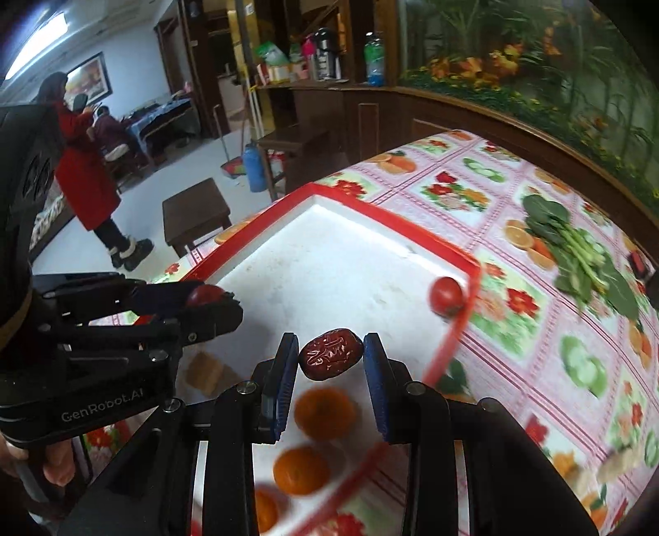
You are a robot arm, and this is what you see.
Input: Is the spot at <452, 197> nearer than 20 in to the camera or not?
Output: Yes.
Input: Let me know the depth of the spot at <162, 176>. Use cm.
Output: Around 230.6 cm.
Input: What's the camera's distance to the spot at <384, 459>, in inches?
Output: Around 5.1 in.
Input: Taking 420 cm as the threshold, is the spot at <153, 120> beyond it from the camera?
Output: No.
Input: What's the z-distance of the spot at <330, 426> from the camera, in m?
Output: Around 0.125 m.
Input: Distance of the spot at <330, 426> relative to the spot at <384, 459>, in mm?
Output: Around 49 mm.
